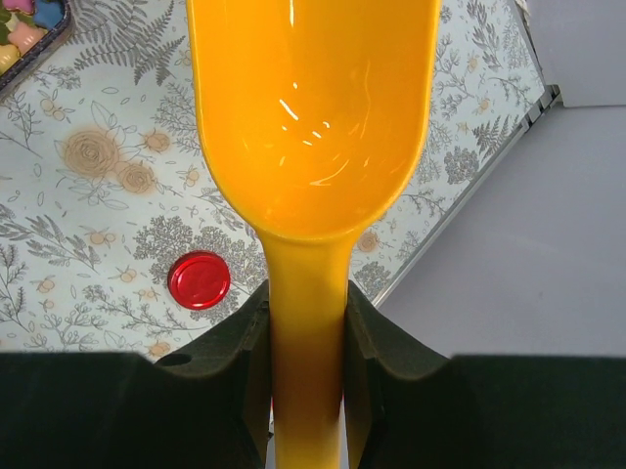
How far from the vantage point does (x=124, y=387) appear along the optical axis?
32 millimetres

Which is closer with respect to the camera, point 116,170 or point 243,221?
point 116,170

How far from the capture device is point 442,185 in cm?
52.5

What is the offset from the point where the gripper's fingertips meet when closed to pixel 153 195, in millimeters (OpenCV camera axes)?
(-153, -61, 218)

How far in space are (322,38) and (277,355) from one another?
0.288ft

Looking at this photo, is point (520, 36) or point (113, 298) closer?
point (113, 298)

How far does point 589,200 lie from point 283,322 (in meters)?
0.51

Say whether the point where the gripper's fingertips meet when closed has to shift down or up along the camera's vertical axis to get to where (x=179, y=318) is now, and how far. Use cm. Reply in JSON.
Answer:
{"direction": "down", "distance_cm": 6.7}

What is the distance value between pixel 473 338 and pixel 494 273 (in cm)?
9.2

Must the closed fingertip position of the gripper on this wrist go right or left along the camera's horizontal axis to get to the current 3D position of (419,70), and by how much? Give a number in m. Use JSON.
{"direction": "right", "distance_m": 0.027}

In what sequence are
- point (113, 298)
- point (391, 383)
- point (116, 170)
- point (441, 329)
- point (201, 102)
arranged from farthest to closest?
point (441, 329), point (113, 298), point (116, 170), point (201, 102), point (391, 383)

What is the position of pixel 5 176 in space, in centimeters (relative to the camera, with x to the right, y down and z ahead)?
(-25.4, -5.2, 31.3)

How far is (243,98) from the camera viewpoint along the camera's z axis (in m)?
0.10

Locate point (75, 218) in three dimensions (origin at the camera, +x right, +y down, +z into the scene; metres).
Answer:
(-0.215, -0.019, 0.344)

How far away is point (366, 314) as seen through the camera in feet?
0.35

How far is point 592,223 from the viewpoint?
17.78 inches

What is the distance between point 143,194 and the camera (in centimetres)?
36.3

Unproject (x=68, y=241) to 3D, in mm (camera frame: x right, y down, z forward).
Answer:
(-223, 3, 348)

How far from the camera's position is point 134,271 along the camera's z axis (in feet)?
1.25

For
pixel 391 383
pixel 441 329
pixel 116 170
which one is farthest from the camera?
pixel 441 329

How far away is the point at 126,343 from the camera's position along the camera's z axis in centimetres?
39.9

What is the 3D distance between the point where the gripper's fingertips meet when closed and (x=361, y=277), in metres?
0.37

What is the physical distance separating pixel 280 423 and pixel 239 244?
1.038 feet

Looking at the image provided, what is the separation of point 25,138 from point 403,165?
341 millimetres

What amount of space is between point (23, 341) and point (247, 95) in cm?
38.2

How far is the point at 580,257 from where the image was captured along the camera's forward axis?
1.434 ft

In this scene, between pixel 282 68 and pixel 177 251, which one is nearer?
pixel 282 68
